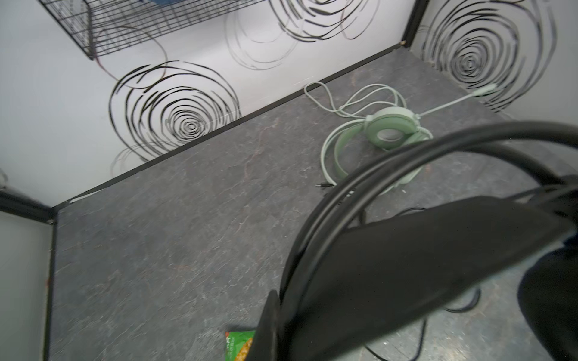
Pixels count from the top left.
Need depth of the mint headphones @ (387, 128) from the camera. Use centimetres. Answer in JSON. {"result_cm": 44}
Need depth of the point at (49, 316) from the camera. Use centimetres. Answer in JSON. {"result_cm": 41}
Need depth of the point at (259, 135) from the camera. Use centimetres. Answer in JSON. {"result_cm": 56}
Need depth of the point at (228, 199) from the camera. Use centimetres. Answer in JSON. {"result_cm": 48}
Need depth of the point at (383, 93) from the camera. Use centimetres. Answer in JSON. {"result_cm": 58}
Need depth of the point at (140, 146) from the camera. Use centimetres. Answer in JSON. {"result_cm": 55}
